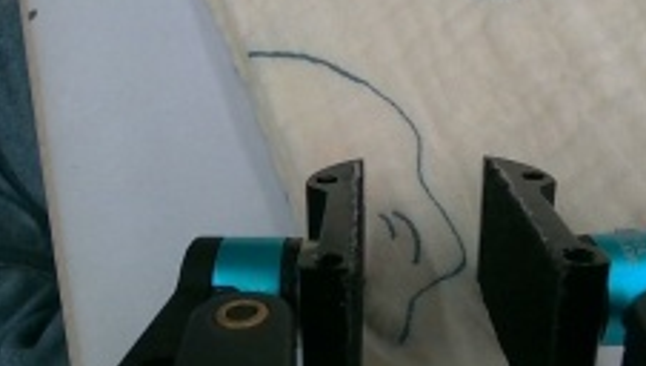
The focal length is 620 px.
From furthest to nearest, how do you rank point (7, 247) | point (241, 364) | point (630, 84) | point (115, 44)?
point (7, 247), point (115, 44), point (630, 84), point (241, 364)

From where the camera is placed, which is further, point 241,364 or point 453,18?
point 453,18

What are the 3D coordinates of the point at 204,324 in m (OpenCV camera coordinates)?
(-0.012, 0.015, 0.065)

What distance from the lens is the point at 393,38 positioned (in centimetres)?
13.8

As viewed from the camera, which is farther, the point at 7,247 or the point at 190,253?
the point at 7,247

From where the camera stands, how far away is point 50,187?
0.14m

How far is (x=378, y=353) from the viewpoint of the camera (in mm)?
106

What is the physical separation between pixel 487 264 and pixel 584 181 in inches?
1.10

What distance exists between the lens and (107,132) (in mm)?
146

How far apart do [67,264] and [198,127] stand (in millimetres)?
40

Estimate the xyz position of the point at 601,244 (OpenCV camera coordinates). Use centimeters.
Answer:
(3.5, 0.8, 7.6)

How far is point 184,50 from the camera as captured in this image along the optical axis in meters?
0.15

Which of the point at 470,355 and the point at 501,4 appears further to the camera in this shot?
the point at 501,4

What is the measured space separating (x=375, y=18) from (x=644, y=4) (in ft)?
0.19

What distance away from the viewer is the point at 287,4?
0.493 feet

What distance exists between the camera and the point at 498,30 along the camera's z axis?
13.2 cm

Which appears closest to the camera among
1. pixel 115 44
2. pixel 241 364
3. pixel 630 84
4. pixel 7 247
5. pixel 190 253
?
pixel 241 364

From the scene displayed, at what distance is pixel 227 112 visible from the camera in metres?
0.14

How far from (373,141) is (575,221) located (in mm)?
42

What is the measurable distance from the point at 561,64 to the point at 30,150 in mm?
243

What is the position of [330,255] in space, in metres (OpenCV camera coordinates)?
(0.001, 0.009, 0.073)

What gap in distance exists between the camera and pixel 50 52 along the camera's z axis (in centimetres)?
16.3

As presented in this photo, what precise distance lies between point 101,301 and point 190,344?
0.07m
